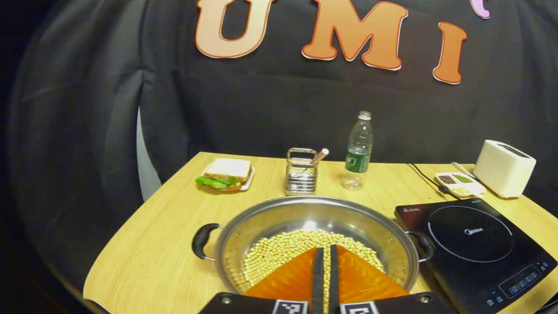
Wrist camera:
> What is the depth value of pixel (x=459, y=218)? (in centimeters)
Roughly 30.7 cm.
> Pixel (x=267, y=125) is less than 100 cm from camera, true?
Yes
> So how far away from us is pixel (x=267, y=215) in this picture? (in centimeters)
Roughly 35.7 cm from the viewpoint.
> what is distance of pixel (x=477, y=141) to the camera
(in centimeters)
I'd say 70.1 cm.
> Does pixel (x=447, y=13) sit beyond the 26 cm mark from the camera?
Yes
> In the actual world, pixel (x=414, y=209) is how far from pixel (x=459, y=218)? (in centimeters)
About 10.5 cm apart.
